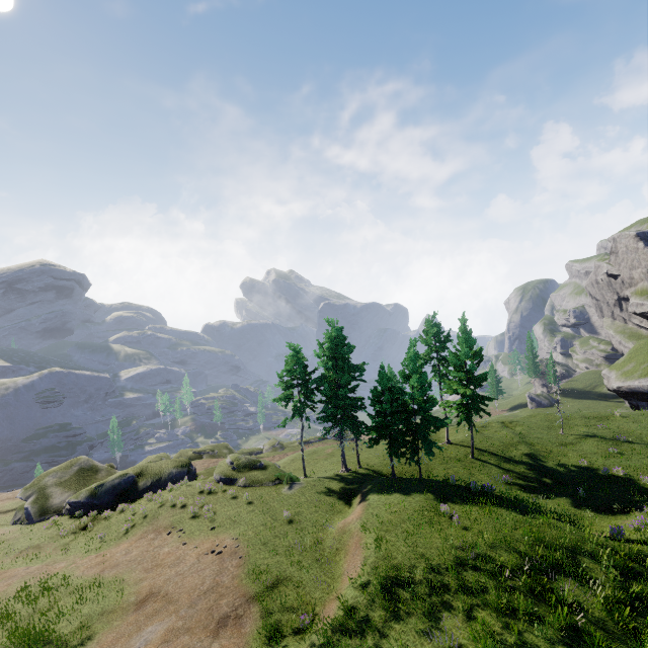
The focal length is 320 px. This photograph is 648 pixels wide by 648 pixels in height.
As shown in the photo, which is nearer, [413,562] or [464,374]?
[413,562]

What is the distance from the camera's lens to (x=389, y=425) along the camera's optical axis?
80.9 ft

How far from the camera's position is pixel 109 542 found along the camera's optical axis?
2461cm

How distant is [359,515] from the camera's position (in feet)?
65.6

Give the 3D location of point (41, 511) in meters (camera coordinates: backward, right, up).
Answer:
(-32.84, -28.69, -19.04)

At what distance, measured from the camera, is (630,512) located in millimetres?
19625

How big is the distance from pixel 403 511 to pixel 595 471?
62.2 feet

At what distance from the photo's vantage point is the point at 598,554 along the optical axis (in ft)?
49.1

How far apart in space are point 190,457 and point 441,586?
53824mm

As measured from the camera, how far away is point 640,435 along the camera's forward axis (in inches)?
1248

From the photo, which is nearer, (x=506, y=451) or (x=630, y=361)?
(x=506, y=451)

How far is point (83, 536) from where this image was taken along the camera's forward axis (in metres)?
27.6

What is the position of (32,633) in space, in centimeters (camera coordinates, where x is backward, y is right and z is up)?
(-1614, -1450, -1541)

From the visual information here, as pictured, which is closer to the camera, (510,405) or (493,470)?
(493,470)

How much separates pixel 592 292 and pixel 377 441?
3288 inches

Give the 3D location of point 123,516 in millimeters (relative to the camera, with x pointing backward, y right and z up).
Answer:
(-28031, -17388, -16687)

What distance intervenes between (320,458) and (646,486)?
2705 cm

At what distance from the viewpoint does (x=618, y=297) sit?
70.7 meters

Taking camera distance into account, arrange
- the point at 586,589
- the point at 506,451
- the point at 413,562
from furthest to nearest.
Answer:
the point at 506,451 → the point at 413,562 → the point at 586,589

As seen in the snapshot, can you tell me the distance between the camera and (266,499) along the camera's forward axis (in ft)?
82.5

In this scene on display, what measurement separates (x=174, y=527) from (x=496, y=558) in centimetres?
2152

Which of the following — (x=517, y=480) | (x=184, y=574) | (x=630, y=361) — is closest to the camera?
(x=184, y=574)

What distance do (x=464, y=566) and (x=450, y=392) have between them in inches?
652
